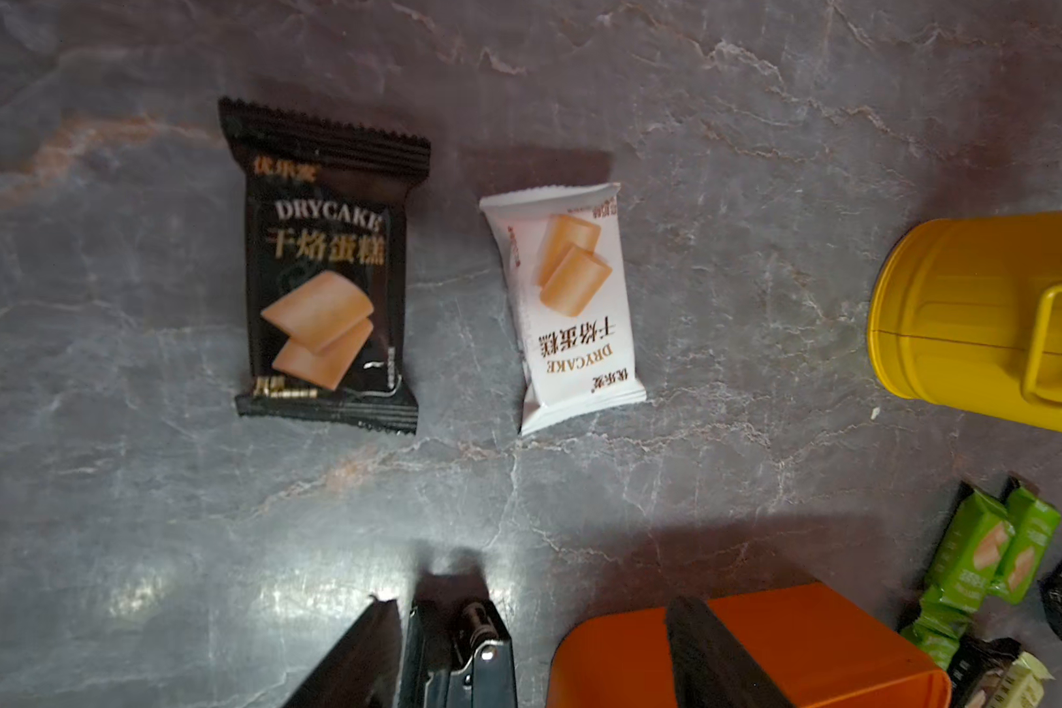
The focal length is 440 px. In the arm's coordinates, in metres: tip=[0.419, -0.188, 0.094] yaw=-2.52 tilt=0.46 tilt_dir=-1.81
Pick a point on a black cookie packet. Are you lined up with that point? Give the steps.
Black cookie packet: pixel (981, 660)
Where the gripper would land: (461, 474)
Error right in the picture ≈ 0.354 m
Error up in the picture ≈ -0.175 m
Picture right, in the arm's axes = (cos(yaw), sin(yaw)) = (cos(-2.52), sin(-2.52)) = (-0.813, -0.582)
Picture up, in the arm's axes = (-sin(yaw), cos(yaw)) = (0.582, -0.813)
Move = error right · picture right + error up · picture up = 0.354 · (-0.813, -0.582) + (-0.175) · (0.582, -0.813) = (-0.390, -0.064) m
Target = tip + move = (0.419, -0.188) + (-0.390, -0.064) = (0.029, -0.252) m
Length of the move = √((-0.390)² + (-0.064)²) = 0.395 m
Lined up (within 0.02 m)? 0.395 ≥ 0.02, so no
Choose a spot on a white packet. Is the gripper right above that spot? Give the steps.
White packet: pixel (555, 225)
Where the gripper would land: (461, 474)
Error right in the picture ≈ 0.032 m
Error up in the picture ≈ 0.086 m
Picture right, in the arm's axes = (cos(yaw), sin(yaw)) = (cos(-2.52), sin(-2.52)) = (-0.813, -0.582)
Picture up, in the arm's axes = (-sin(yaw), cos(yaw)) = (0.582, -0.813)
Move = error right · picture right + error up · picture up = 0.032 · (-0.813, -0.582) + 0.086 · (0.582, -0.813) = (0.024, -0.089) m
Target = tip + move = (0.419, -0.188) + (0.024, -0.089) = (0.443, -0.277) m
Length of the move = √(0.024² + (-0.089)²) = 0.092 m
Lined up (within 0.02 m)? 0.092 ≥ 0.02, so no
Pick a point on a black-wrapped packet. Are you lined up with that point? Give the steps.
Black-wrapped packet: pixel (328, 176)
Where the gripper would land: (461, 474)
Error right in the picture ≈ -0.037 m
Error up in the picture ≈ 0.096 m
Picture right, in the arm's axes = (cos(yaw), sin(yaw)) = (cos(-2.52), sin(-2.52)) = (-0.813, -0.582)
Picture up, in the arm's axes = (-sin(yaw), cos(yaw)) = (0.582, -0.813)
Move = error right · picture right + error up · picture up = -0.037 · (-0.813, -0.582) + 0.096 · (0.582, -0.813) = (0.086, -0.057) m
Target = tip + move = (0.419, -0.188) + (0.086, -0.057) = (0.505, -0.245) m
Length of the move = √(0.086² + (-0.057)²) = 0.103 m
Lined up (within 0.02 m)? 0.103 ≥ 0.02, so no
